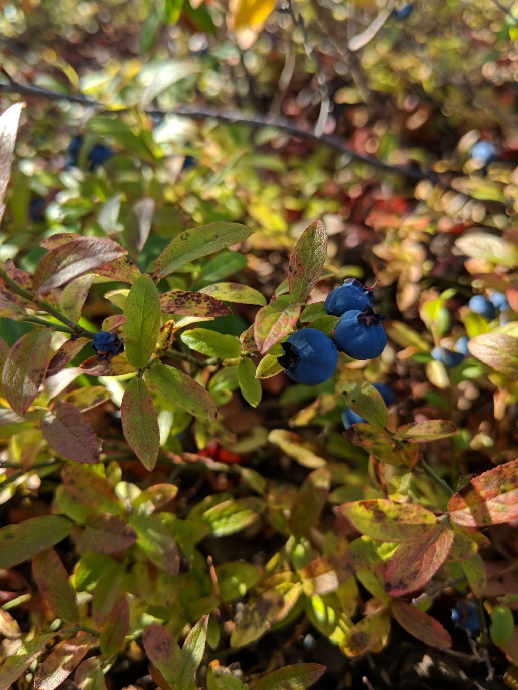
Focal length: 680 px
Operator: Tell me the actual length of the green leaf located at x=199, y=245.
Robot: 1.8 cm
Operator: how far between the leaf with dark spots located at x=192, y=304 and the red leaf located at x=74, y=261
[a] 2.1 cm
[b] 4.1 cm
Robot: a
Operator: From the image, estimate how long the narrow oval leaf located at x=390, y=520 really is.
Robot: 1.8 cm
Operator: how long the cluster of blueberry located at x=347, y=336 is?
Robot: 1.8 cm
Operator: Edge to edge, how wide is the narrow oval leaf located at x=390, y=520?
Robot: 0.7 cm
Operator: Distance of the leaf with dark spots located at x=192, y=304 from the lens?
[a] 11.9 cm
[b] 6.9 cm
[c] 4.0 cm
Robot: a
